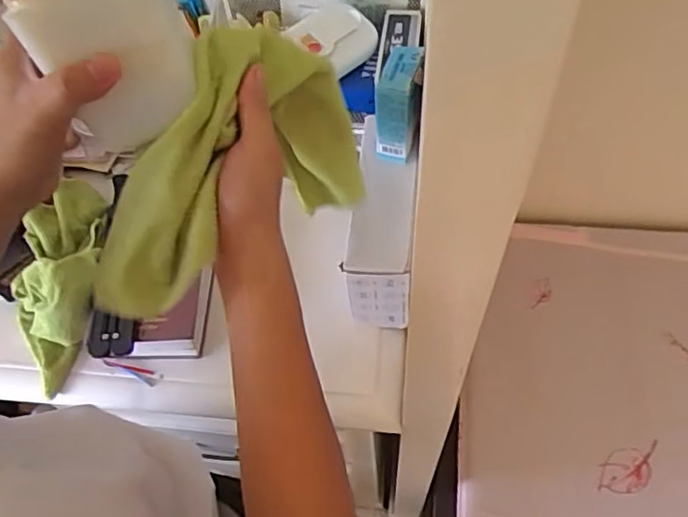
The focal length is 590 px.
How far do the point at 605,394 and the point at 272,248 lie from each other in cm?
74.3

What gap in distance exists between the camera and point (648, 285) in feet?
3.21

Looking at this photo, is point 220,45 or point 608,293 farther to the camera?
point 608,293

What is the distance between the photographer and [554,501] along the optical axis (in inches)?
33.09

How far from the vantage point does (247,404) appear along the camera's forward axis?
37.3cm

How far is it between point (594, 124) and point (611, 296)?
28.1 centimetres

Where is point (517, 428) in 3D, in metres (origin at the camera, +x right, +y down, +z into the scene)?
(0.269, 0.263, 0.919)

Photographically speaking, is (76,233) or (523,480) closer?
(76,233)

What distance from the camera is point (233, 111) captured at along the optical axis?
1.186 feet

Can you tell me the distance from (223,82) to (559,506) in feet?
2.48

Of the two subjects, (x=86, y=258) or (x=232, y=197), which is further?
(x=86, y=258)

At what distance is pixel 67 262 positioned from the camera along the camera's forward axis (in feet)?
2.10

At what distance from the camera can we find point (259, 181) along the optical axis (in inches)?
13.68

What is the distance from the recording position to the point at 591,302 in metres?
0.98

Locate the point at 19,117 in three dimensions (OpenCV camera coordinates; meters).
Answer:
(-0.182, -0.079, 0.333)

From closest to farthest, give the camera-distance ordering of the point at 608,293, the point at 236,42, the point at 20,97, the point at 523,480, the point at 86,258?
the point at 20,97 → the point at 236,42 → the point at 86,258 → the point at 523,480 → the point at 608,293

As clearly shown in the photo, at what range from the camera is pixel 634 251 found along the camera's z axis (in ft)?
3.32

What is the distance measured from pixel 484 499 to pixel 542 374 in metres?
0.22

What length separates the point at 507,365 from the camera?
96.8 centimetres

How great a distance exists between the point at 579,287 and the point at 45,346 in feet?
2.62

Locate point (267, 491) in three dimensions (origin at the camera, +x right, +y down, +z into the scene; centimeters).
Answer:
(-4.7, 14.3, 36.4)

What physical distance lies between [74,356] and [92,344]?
0.207ft

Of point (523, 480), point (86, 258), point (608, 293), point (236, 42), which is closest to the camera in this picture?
point (236, 42)
